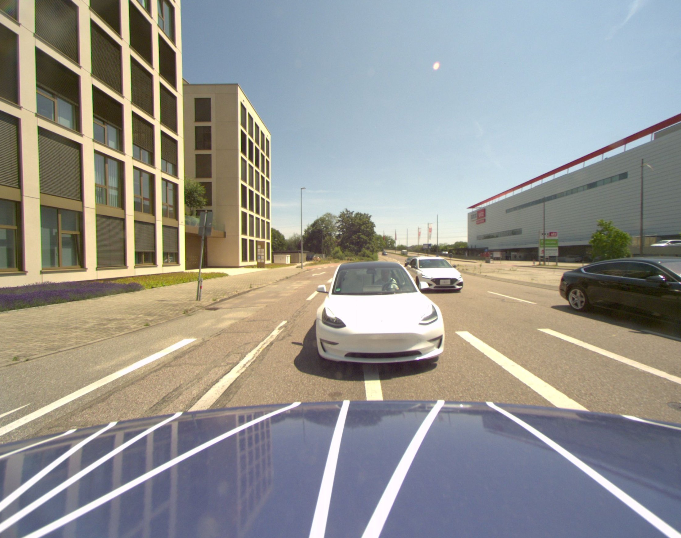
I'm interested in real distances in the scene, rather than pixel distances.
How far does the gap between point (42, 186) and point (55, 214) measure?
1357 mm

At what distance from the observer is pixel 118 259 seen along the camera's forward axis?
17.2m

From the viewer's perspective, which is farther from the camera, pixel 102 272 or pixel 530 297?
pixel 102 272

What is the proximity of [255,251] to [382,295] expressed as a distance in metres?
37.6

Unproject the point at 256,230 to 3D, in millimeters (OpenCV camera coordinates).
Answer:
(-12307, -5673, 41258)

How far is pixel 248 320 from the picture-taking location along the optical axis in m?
8.07

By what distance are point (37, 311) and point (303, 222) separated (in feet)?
90.8

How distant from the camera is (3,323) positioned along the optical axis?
25.1ft

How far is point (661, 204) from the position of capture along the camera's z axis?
58486 mm

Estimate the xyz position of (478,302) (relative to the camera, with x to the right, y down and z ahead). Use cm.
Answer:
(472, 113, 942)

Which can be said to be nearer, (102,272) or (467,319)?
(467,319)

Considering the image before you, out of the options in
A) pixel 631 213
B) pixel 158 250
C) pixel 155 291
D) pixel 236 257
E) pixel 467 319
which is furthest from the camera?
pixel 631 213

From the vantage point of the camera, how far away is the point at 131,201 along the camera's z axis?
58.8 feet

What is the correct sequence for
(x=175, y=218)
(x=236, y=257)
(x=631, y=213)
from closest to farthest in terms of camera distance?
1. (x=175, y=218)
2. (x=236, y=257)
3. (x=631, y=213)

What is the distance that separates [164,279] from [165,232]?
5.63m

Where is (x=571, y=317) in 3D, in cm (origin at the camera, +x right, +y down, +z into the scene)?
(591, 123, 701)

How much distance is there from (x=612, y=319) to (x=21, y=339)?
538 inches

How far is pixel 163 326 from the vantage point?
7.91 metres

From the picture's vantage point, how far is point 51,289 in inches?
487

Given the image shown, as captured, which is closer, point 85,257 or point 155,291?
point 155,291

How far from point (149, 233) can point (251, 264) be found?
19531mm

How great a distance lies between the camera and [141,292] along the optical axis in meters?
13.5

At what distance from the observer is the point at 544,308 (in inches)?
321
